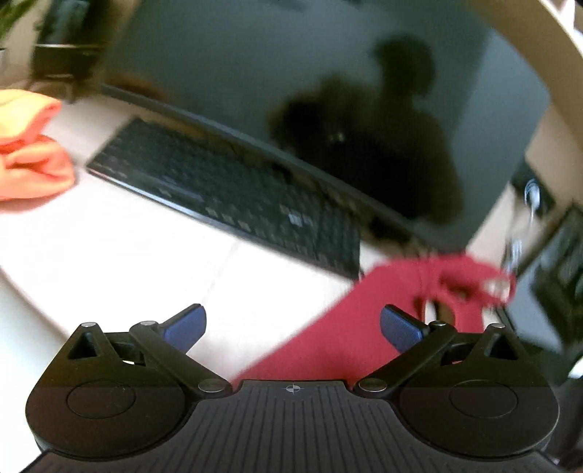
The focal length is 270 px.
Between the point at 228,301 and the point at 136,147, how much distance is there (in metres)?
0.25

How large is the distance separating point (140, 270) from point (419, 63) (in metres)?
0.41

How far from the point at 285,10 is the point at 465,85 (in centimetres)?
26.6

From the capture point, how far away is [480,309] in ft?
1.26

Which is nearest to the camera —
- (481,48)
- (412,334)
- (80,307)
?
(412,334)

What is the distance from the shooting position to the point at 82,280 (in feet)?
0.63

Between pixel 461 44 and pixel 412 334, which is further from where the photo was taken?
pixel 461 44

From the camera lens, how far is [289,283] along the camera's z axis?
319 mm

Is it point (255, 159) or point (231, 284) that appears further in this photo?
point (255, 159)

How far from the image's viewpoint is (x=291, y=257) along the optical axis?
0.35 m

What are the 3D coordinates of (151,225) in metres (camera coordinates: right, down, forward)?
(-0.162, -0.011, 0.285)

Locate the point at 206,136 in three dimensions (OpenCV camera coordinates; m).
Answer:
(-0.132, -0.150, 0.387)

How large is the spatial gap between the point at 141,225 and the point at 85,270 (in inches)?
3.62

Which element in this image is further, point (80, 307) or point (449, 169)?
point (449, 169)

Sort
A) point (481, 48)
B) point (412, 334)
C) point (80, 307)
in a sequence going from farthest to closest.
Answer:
point (481, 48) > point (80, 307) > point (412, 334)

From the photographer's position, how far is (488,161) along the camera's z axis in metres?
0.34

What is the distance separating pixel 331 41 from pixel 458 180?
0.896 feet

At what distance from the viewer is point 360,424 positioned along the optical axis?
0.05m

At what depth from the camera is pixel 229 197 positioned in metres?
0.35

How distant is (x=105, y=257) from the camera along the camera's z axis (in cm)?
22.4

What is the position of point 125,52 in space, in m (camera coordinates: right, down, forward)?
(-0.246, -0.267, 0.278)

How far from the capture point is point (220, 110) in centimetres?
33.4

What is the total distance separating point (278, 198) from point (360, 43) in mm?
243
